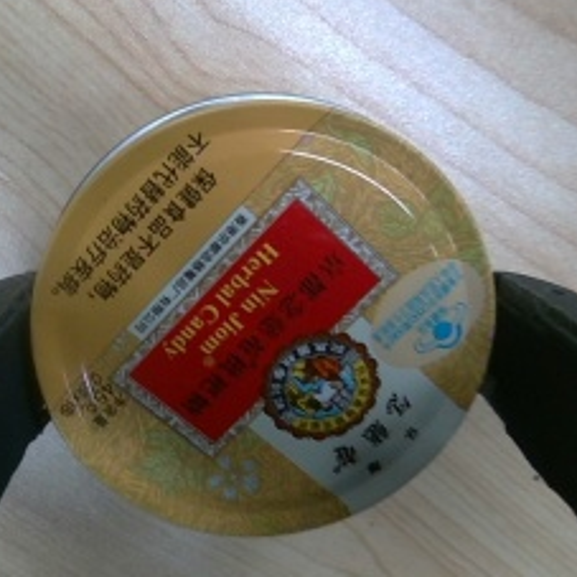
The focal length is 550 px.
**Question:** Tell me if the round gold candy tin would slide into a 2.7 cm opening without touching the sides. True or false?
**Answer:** False.

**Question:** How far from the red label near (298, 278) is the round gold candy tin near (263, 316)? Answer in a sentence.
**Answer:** A string stretched from the round gold candy tin near (263, 316) to the red label near (298, 278) would measure 1.0 cm.

